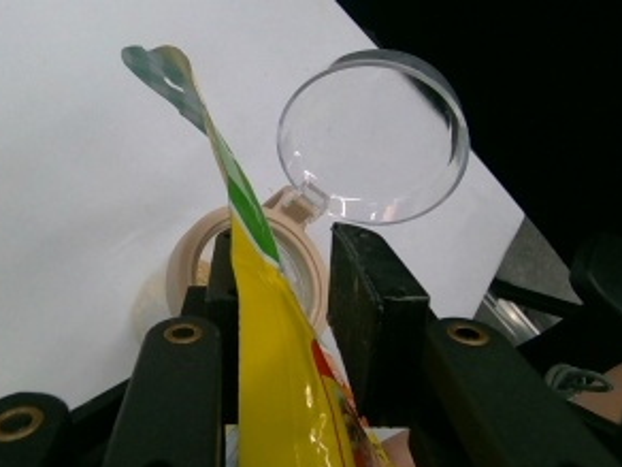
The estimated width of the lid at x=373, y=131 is 7.9 cm.
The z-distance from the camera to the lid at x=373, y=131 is 19.6 cm.
